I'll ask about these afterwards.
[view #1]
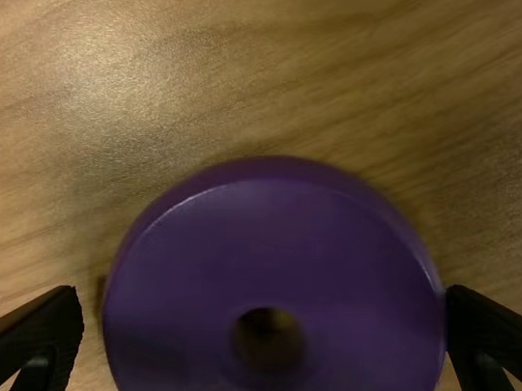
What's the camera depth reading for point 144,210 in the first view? Around 3 in.
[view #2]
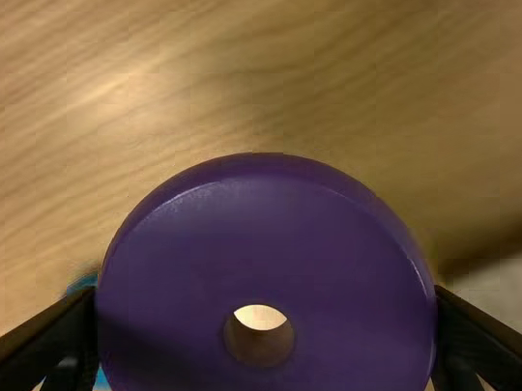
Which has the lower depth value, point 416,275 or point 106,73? Point 416,275.
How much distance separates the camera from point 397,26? Around 7 in.
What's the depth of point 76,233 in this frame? Around 9 in.
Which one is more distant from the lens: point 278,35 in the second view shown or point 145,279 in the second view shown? Point 278,35 in the second view shown.
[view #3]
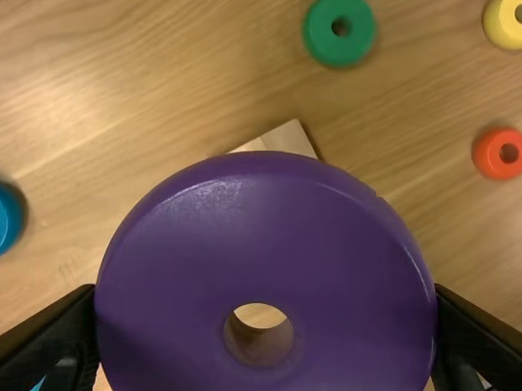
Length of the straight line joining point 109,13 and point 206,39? Around 3 in.
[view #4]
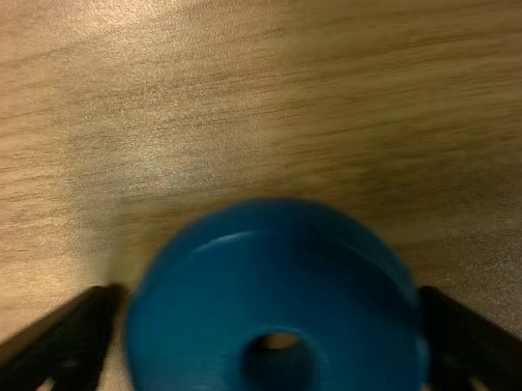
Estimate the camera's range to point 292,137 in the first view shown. Around 4 in.
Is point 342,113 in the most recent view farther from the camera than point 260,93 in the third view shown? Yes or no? No.
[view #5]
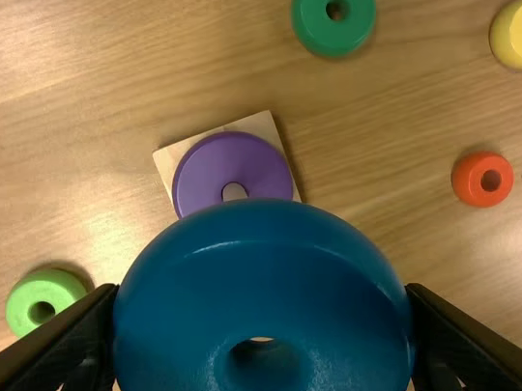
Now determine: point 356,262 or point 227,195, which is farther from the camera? Point 227,195.
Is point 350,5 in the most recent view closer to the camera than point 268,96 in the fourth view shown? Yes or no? No.
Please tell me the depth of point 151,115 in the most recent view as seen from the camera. Around 10 in.
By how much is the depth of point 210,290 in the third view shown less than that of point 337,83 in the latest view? 8 in.
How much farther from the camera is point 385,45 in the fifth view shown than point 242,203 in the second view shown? 8 in.
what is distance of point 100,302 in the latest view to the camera Around 3 in.
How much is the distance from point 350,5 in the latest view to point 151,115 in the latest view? Around 6 in.
